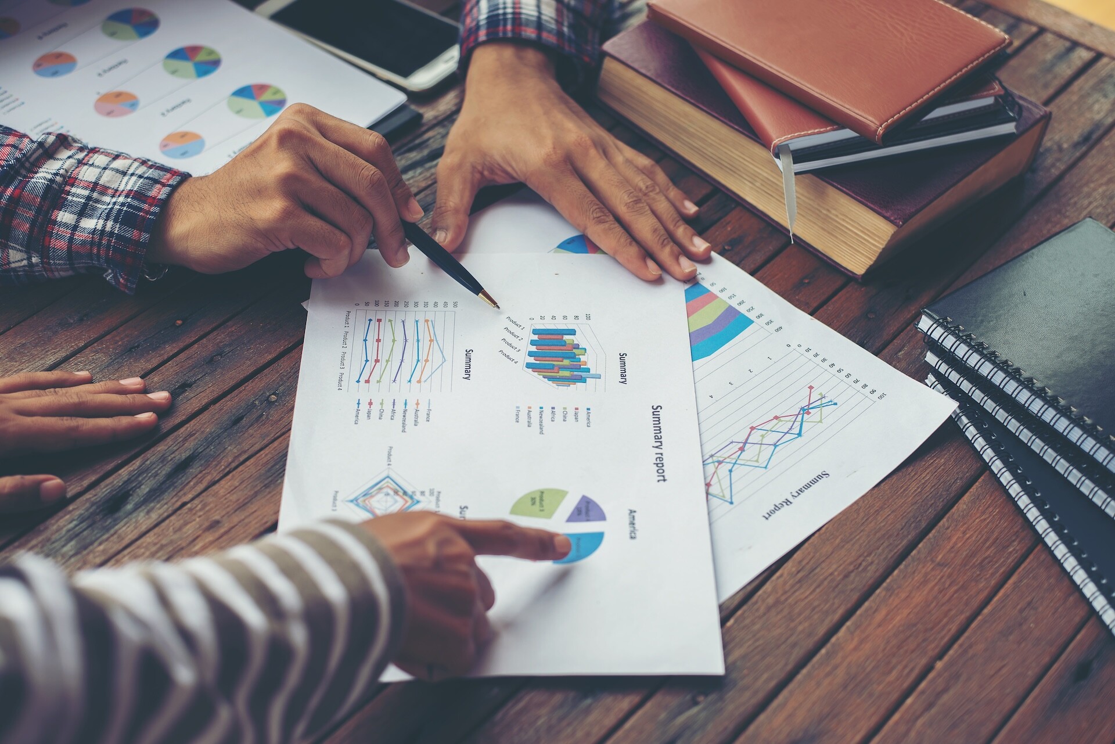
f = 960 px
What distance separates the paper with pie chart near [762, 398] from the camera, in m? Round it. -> 0.52 m from the camera.
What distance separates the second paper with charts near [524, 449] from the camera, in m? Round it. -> 0.50 m from the camera.
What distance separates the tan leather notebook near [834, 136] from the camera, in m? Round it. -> 0.55 m from the camera.
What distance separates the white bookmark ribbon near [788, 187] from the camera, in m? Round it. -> 0.55 m from the camera.
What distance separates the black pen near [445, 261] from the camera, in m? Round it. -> 0.56 m from the camera.
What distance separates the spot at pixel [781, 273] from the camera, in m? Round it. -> 0.58 m from the camera.
